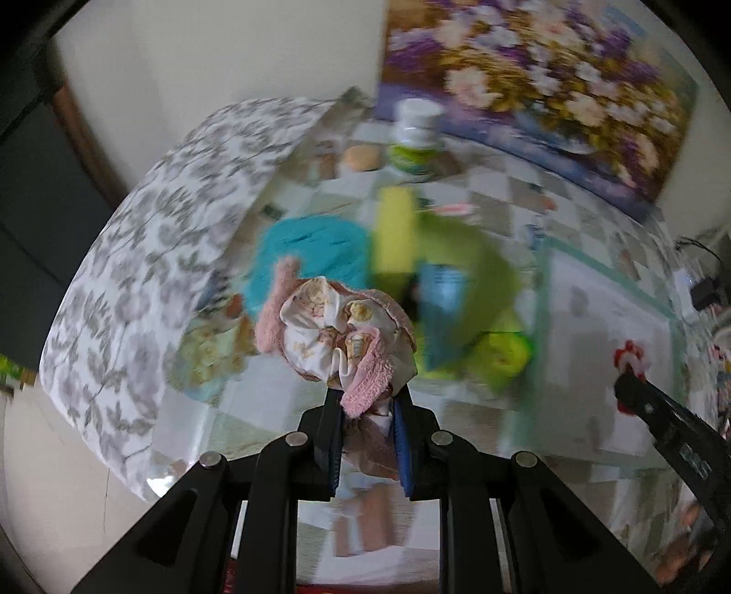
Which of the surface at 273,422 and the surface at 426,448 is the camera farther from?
the surface at 273,422
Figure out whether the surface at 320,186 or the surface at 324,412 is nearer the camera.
the surface at 324,412
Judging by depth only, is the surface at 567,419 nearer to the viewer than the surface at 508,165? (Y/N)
Y
